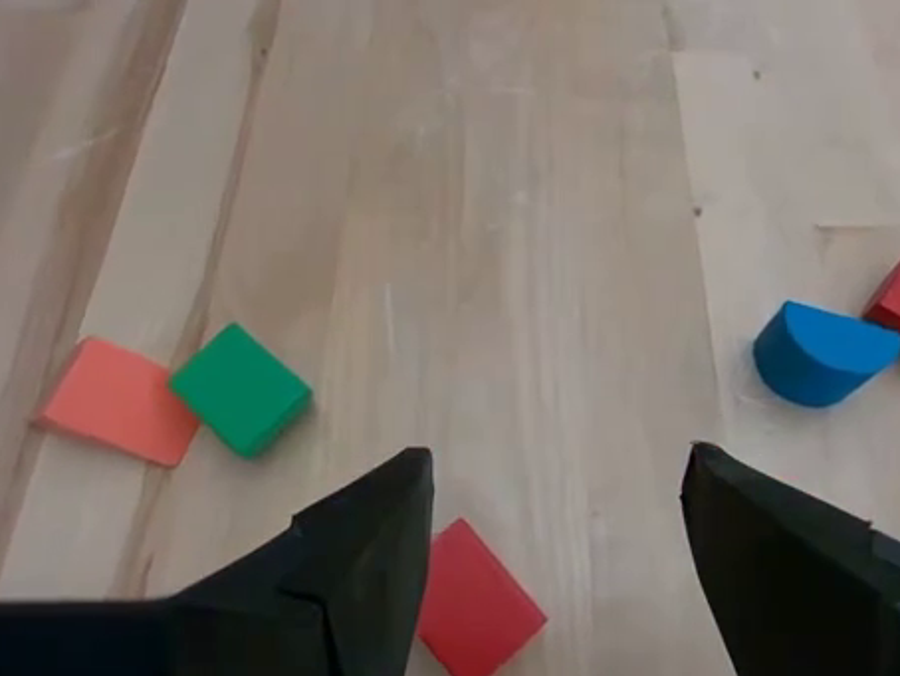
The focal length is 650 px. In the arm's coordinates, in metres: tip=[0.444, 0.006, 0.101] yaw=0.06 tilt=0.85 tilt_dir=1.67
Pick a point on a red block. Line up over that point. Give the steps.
Red block: pixel (472, 603)
Where the gripper would land: (554, 577)
Offset right in the picture ≈ -0.024 m
Offset up in the picture ≈ -0.011 m
Picture right, in the arm's axes = (cos(yaw), sin(yaw)) = (cos(0.06), sin(0.06)) = (0.998, 0.060)
Picture up, in the arm's axes = (-sin(yaw), cos(yaw)) = (-0.060, 0.998)
Move = offset right * picture right + offset up * picture up = -0.024 * (0.998, 0.060) + (-0.011) * (-0.060, 0.998) = (-0.023, -0.012) m
Goal = tip + move = (0.444, 0.006) + (-0.023, -0.012) = (0.421, -0.006) m
Distance to move = sqrt((-0.023)^2 + (-0.012)^2) = 0.026 m
Lined up already (within 0.02 m)? 0.026 >= 0.02, so no
